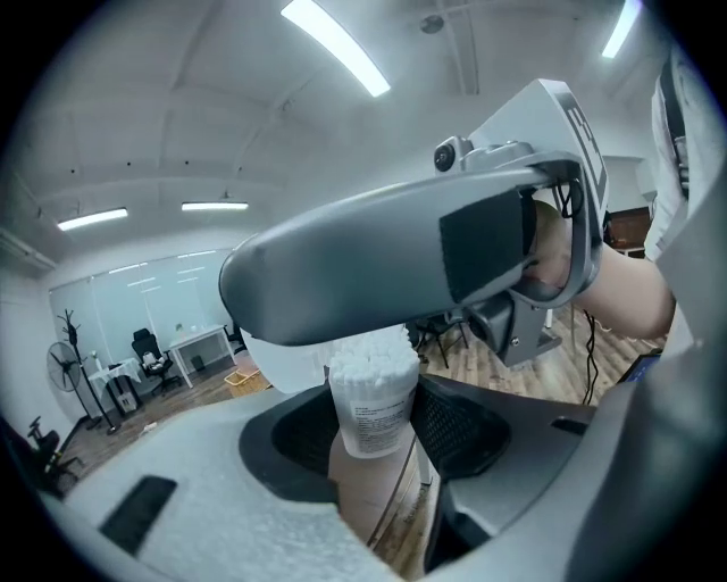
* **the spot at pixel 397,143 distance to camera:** 2.172 meters.
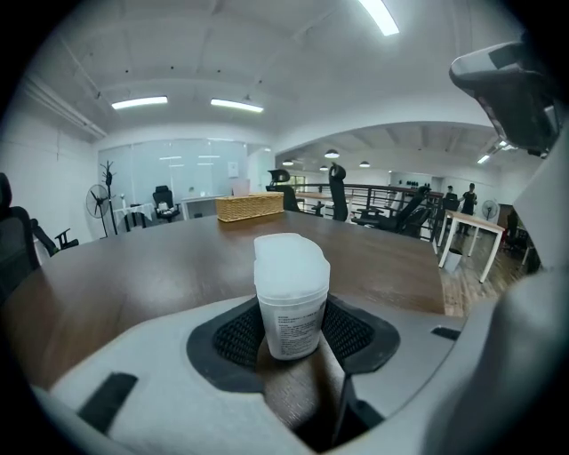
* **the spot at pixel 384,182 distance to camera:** 5.749 meters.
